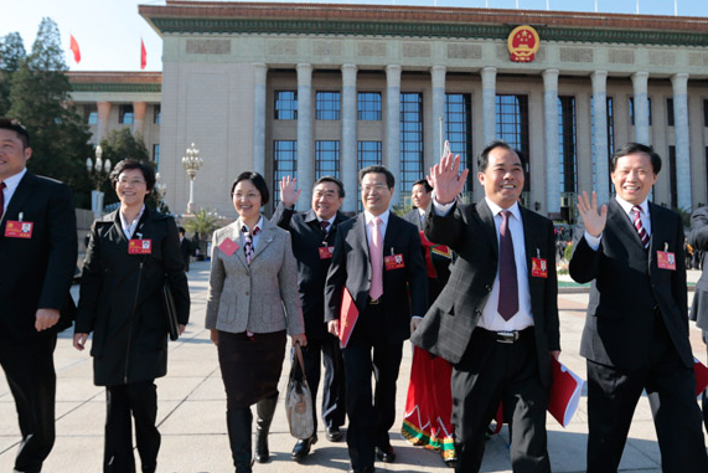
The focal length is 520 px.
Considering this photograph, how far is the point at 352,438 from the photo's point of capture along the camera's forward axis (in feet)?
12.1

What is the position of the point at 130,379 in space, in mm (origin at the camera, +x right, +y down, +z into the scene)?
(-1462, 936, 3556)

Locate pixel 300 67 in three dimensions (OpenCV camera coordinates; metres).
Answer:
(-3.77, -12.34, 37.96)

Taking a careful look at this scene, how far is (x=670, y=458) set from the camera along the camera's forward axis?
111 inches

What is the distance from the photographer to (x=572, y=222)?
39.1m

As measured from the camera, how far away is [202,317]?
11751mm

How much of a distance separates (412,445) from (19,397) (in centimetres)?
293

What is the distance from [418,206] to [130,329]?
295 cm

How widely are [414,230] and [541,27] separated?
1537 inches

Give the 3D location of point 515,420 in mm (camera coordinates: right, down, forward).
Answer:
(890, 1000, 2836)

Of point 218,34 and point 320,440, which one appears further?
point 218,34

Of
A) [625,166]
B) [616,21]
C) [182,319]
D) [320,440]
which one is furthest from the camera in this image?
[616,21]

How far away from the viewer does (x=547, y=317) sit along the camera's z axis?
294 centimetres

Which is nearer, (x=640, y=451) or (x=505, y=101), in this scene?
(x=640, y=451)

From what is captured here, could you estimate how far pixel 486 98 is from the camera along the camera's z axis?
38.0 m

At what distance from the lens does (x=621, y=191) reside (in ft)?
10.5

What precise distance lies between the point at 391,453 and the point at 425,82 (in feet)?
131

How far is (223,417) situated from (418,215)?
2.72m

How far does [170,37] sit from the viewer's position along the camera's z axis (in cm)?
3795

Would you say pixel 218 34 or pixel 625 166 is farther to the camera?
pixel 218 34

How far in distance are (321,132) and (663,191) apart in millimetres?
27901

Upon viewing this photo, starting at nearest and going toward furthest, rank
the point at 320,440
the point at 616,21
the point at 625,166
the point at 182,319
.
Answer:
the point at 625,166 → the point at 182,319 → the point at 320,440 → the point at 616,21

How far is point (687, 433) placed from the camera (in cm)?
280
